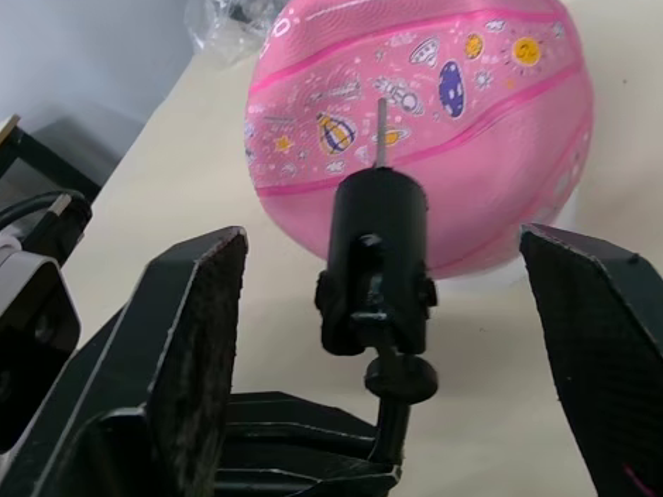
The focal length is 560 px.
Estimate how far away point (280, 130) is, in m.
0.273
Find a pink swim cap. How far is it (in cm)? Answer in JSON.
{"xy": [438, 28], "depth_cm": 23.6}
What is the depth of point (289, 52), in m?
0.262
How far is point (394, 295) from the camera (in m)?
0.092
